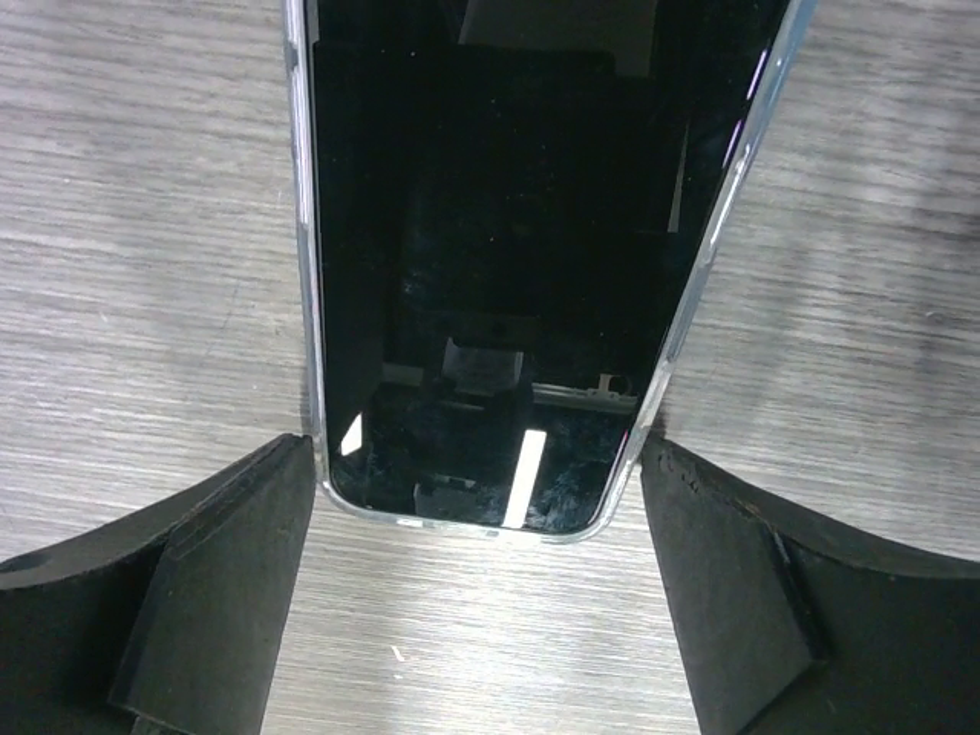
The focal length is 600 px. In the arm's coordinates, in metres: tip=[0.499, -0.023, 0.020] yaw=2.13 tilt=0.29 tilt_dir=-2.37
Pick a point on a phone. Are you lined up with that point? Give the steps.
Phone: pixel (522, 169)
Going straight down, the gripper lands at: (477, 444)
Error right in the picture ≈ 0.009 m
Error up in the picture ≈ 0.069 m
Picture right, in the arm's axes = (cos(yaw), sin(yaw)) = (cos(2.13), sin(2.13)) = (-0.531, 0.848)
Picture up, in the arm's axes = (-sin(yaw), cos(yaw)) = (-0.848, -0.531)
Move = error right · picture right + error up · picture up = 0.009 · (-0.531, 0.848) + 0.069 · (-0.848, -0.531) = (-0.063, -0.029) m
New position = tip + move = (0.499, -0.023) + (-0.063, -0.029) = (0.436, -0.052) m
Distance to move = √((-0.063)² + (-0.029)²) = 0.069 m
Lined up (within 0.02 m)? 0.069 ≥ 0.02, so no
